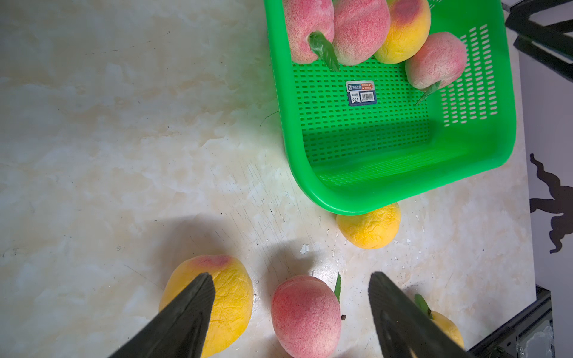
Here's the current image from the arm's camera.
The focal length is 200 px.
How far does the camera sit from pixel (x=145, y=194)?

7.7 inches

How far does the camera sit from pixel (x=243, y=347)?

9.1 inches

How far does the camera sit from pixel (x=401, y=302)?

2.9 inches

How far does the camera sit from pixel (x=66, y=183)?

6.8 inches

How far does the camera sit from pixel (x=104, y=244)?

7.2 inches

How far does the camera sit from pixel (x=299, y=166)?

6.1 inches

